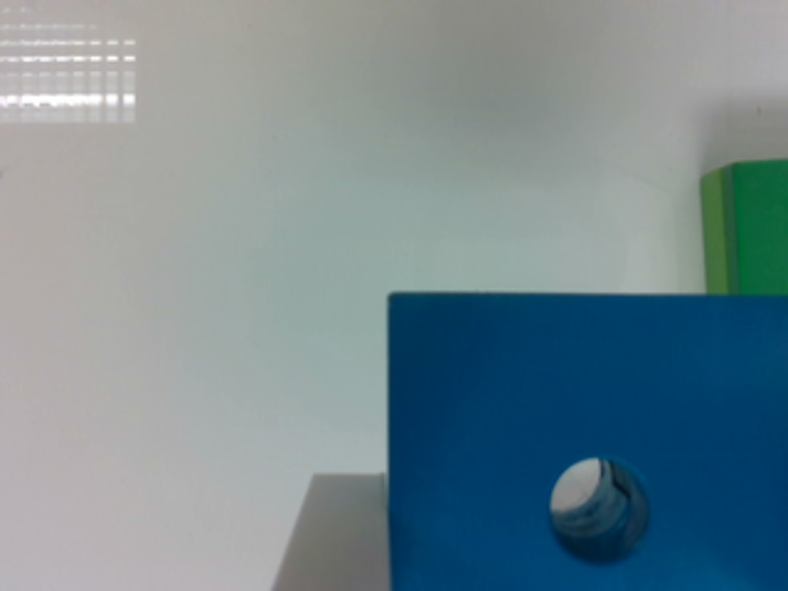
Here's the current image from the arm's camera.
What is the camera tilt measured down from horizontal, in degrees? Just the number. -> 88
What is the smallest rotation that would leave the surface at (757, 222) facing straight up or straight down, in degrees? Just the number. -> 2
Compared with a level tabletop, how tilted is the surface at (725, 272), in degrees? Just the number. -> 90
